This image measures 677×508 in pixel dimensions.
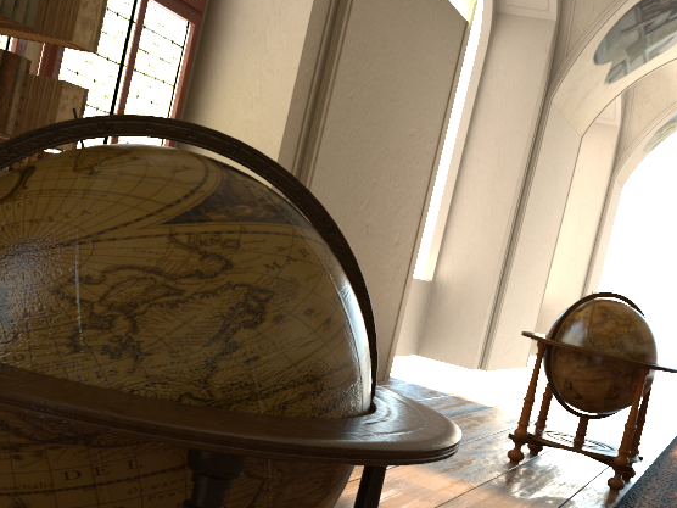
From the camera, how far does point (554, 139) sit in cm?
1707

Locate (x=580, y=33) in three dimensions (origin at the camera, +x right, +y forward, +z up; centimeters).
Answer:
(354, 1586, 321)

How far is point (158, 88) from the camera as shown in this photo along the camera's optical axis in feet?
27.7

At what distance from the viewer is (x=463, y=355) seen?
15.9m

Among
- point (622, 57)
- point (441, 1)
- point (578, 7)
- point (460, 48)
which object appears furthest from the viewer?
point (622, 57)

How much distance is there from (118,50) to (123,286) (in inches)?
255

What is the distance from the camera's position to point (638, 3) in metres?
15.8

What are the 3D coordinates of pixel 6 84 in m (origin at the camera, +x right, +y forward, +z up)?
(-1.24, 4.19, 0.63)

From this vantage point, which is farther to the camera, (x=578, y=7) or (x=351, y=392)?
(x=578, y=7)

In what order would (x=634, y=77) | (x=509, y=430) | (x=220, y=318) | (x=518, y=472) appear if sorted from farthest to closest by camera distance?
(x=634, y=77), (x=509, y=430), (x=518, y=472), (x=220, y=318)

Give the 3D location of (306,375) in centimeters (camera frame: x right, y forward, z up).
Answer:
(-5, 183, -21)

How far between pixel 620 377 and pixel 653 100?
16023 millimetres

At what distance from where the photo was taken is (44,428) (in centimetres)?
168

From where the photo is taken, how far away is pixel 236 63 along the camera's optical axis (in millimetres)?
8736

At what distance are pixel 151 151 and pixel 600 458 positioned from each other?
653cm

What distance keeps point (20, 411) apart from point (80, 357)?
0.66 feet

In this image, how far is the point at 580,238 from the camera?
2322 cm

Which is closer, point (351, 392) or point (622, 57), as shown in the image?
point (351, 392)

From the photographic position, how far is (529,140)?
52.2 feet

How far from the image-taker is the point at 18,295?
67.9 inches

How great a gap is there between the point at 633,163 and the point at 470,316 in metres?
10.1

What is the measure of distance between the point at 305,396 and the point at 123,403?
0.36m
